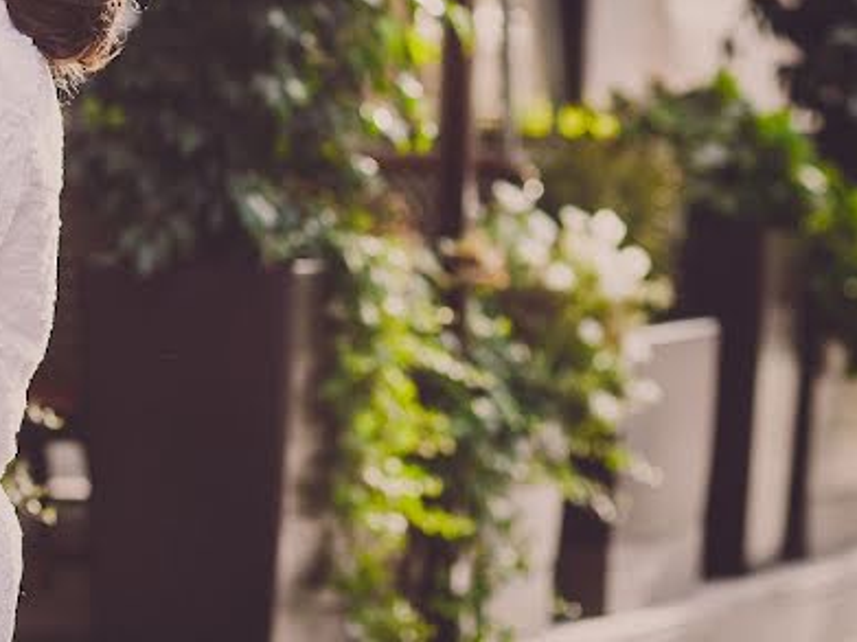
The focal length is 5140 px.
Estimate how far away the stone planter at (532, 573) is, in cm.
1083.2
